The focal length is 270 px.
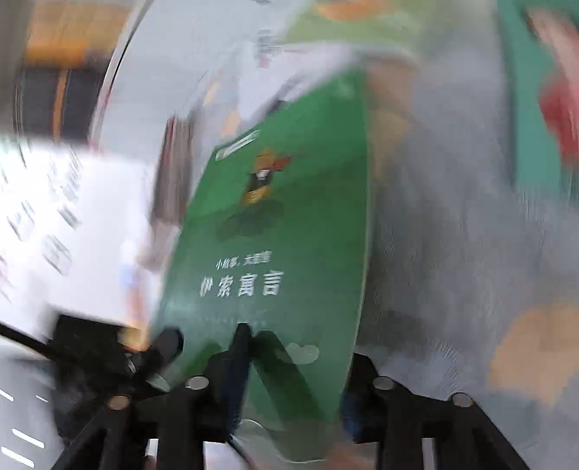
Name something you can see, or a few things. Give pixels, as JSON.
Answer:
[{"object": "red-dressed girl", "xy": [565, 88]}]

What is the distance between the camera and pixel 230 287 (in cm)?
13.4

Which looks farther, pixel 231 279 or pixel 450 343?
pixel 231 279

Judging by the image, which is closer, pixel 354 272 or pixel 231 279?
pixel 354 272

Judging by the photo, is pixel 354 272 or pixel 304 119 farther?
pixel 304 119

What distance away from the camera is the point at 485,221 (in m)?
0.079

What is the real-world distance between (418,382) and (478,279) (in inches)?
1.86

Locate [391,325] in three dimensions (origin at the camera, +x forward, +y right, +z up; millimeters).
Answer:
(102, 43, -37)

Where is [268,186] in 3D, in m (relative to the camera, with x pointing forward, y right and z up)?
(0.149, -0.011, 0.027)

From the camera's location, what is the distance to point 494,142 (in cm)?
7.7

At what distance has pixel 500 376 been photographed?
6.3 centimetres

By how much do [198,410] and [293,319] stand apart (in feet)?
0.174

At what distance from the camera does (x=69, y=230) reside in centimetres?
118.6

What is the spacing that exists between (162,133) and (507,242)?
2.015ft

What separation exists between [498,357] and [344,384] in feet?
0.193

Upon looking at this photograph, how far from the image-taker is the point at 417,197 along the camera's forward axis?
10.1 cm

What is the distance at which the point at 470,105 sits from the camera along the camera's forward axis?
0.084 meters

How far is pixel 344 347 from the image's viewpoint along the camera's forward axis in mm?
86
